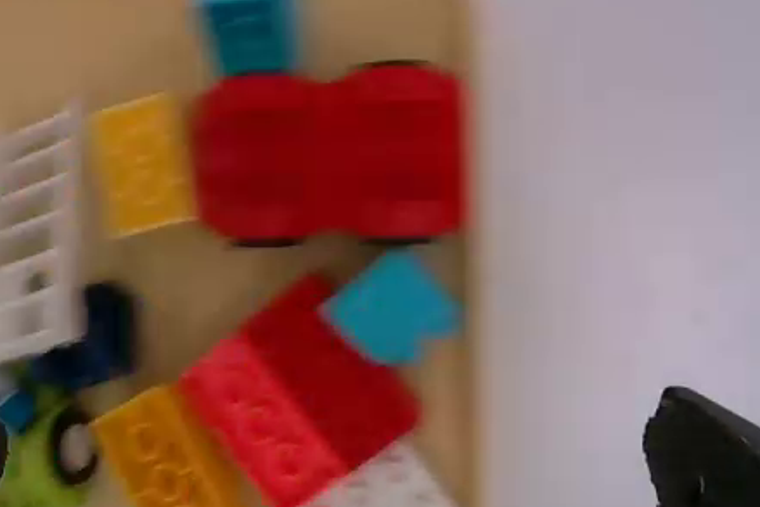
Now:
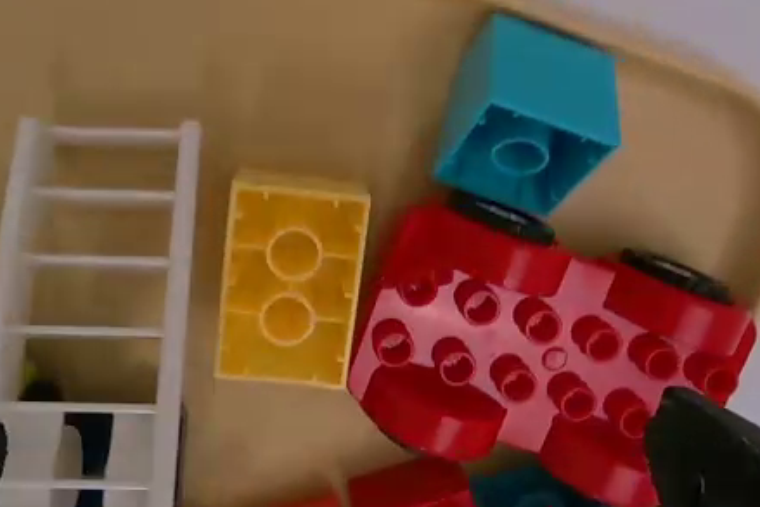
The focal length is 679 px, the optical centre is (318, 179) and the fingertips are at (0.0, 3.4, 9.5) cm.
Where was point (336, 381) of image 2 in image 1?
[192, 214]
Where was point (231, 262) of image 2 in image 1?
[103, 166]
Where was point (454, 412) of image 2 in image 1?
[270, 206]
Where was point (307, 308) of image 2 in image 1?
[158, 175]
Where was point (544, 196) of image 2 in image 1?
[283, 54]
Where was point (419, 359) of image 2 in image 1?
[236, 181]
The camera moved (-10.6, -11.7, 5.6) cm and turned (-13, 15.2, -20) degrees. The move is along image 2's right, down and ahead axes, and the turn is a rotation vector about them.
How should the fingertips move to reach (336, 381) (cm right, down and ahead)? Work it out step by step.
Same point in image 1: (192, 214)
Lens distortion: small
Corrected for the turn = (192, 214) rotated by (13, -15.2, 20) degrees = (12, -28)
Shift in y = -28 − 381 = -409 px
Pixels from centre = -28 − 179 = -207 px
Depth = (focal length × move down − pixels from centre × move ahead) / shift = (679 × (-11.7) − (-207) × 5.6) / (-409) = (-7944.3 − (-1159.2)) / (-409) = -6785.1 / (-409) = 16.6 cm
Right of the camera = (x − centre x) × depth / focal length = (336 − 318) × 16.6 / 679 = 0.4 cm
Down from the camera = (y − centre y) × depth / focal length = (381 − 179) × 16.6 / 679 = 4.9 cm
Offset = (right, down, depth) − fingertips = (0.4, 4.9, 16.6) − (0.0, 3.4, 9.5) = (0.4, 1.5, 7.1) cm
Is that point where the fingertips would close? no
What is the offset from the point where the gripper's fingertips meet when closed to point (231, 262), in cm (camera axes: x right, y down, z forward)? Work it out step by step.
Same point in image 1: (103, 166)
Lens distortion: small
Corrected for the turn = (103, 166) rotated by (13, -15.2, 20) degrees = (-81, -125)
Shift in y = -125 − 262 = -387 px
Pixels from centre = -125 − 179 = -304 px
Depth = (focal length × move down − pixels from centre × move ahead) / shift = (679 × (-11.7) − (-304) × 5.6) / (-387) = (-7944.3 − (-1702.4)) / (-387) = -6241.9 / (-387) = 16.1 cm
Right of the camera = (x − centre x) × depth / focal length = (231 − 318) × 16.1 / 679 = -2.1 cm
Down from the camera = (y − centre y) × depth / focal length = (262 − 179) × 16.1 / 679 = 2.0 cm
Offset = (right, down, depth) − fingertips = (-2.1, 2.0, 16.1) − (0.0, 3.4, 9.5) = (-2.1, -1.4, 6.6) cm
Is that point where the fingertips would close? no
